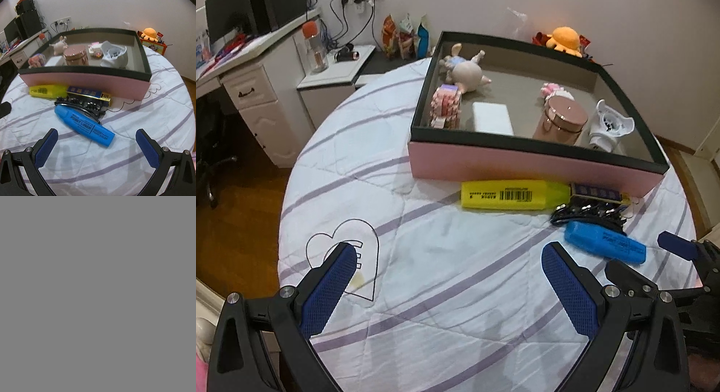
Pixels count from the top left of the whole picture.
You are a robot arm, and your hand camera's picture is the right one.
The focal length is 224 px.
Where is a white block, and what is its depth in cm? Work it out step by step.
Location: (491, 118)
Edge pixels: (472, 116), (510, 120)
Size in pixels = √((510 - 472)² + (120 - 116)²) = 38 px
Real size ≈ 3.9 cm
Distance from the camera = focal length · real size / size in pixels = 224 · 3.9 / 38 = 23.0 cm
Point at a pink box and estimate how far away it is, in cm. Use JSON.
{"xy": [525, 168], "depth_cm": 18.2}
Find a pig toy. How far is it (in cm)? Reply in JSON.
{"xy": [467, 72], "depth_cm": 25.3}
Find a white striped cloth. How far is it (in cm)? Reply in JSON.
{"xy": [452, 304], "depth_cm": 14.2}
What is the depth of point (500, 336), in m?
0.128
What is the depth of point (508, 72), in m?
0.325
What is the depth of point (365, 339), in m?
0.120
